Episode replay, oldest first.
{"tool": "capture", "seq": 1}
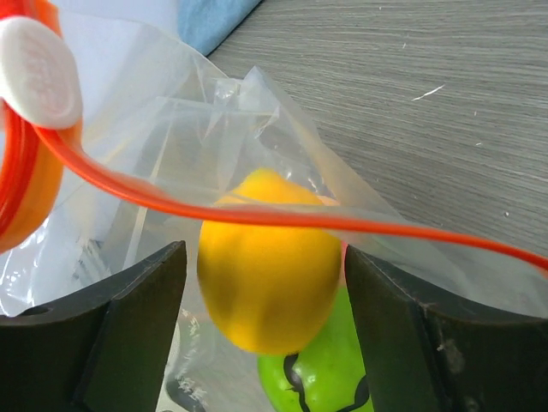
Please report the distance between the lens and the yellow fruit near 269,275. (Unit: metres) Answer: 0.130 m
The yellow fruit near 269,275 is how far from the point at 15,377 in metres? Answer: 0.086 m
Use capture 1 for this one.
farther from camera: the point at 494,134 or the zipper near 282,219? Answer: the point at 494,134
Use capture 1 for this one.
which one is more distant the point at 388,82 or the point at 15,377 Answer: the point at 388,82
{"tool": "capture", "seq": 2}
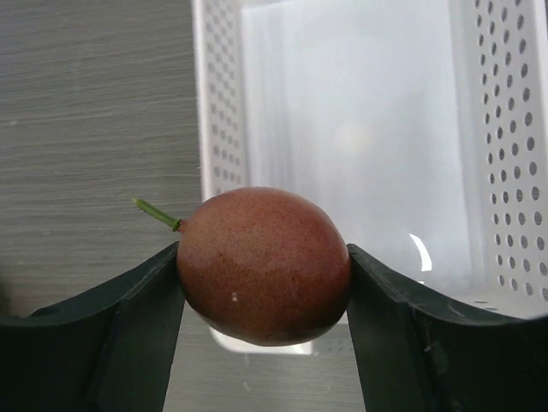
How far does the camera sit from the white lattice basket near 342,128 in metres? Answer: 0.285 m
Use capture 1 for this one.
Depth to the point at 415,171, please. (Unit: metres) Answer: 0.265 m
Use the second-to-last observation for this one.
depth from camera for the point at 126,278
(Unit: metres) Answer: 0.101 m
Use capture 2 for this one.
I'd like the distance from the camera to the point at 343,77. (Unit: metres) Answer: 0.286 m
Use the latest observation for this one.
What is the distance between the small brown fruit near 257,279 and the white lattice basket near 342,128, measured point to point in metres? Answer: 0.211 m
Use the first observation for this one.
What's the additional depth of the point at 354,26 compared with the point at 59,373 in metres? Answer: 0.273 m
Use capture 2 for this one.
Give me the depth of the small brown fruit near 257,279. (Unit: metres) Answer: 0.107 m
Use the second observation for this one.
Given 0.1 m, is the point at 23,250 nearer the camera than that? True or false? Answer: false
